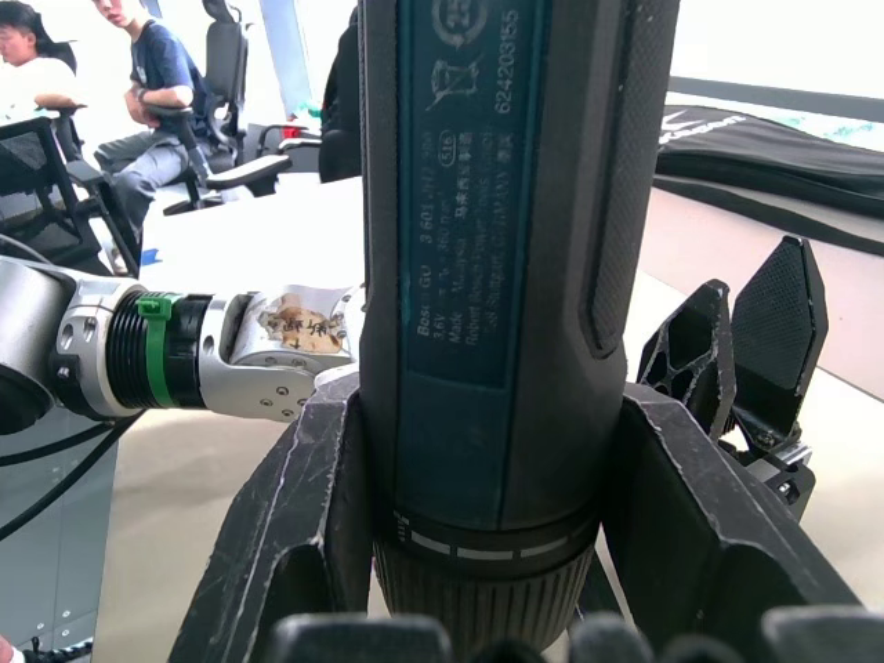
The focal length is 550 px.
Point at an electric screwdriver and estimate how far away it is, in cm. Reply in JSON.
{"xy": [514, 111], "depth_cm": 5.7}
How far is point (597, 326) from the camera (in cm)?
6.4
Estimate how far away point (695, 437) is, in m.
0.07
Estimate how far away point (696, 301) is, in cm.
15.1
